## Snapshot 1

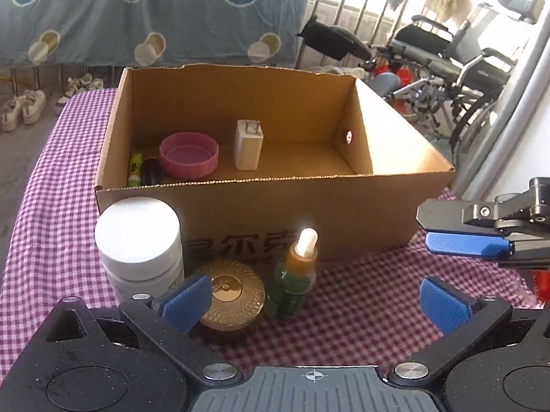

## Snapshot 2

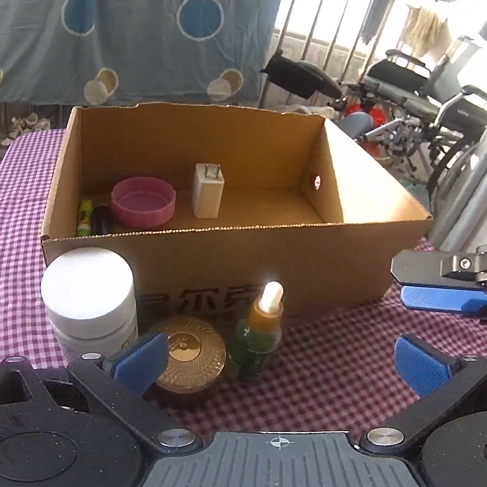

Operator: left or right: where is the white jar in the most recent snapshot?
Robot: left
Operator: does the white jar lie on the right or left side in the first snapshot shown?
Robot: left
